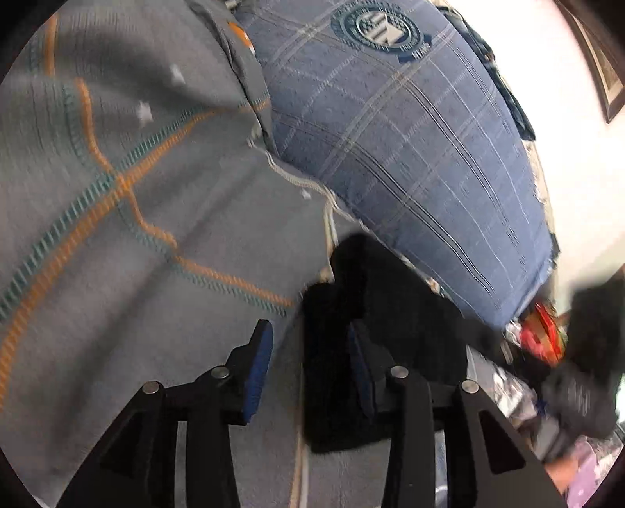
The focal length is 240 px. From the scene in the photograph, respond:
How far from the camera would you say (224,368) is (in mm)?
76

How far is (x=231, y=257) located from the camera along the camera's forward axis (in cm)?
18.3

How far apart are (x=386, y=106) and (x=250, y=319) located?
0.36 meters

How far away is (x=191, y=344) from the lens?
127 millimetres

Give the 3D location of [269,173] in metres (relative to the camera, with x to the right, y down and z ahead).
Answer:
(-0.053, -0.112, 0.284)

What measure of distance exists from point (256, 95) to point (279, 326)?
0.887 feet

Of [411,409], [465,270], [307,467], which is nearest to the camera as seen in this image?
[411,409]

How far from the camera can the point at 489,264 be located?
0.52 meters

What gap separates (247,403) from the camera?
0.07 metres

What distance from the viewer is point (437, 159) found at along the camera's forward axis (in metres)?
0.36

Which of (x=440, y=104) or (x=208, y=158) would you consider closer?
(x=208, y=158)

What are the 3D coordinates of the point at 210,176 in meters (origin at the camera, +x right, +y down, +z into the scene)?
(-0.086, -0.074, 0.183)

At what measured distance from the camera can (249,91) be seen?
9.01 inches

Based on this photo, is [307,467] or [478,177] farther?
[478,177]

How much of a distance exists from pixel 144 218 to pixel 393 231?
16.51 inches

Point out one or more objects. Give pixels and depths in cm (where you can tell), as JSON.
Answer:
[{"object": "bed", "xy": [137, 254], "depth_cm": 10.2}, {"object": "big blue plaid pillow", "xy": [410, 156], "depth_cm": 35.5}, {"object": "pants", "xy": [391, 332]}]

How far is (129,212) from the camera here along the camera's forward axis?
0.318 feet

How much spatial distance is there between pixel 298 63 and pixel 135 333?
1.207ft
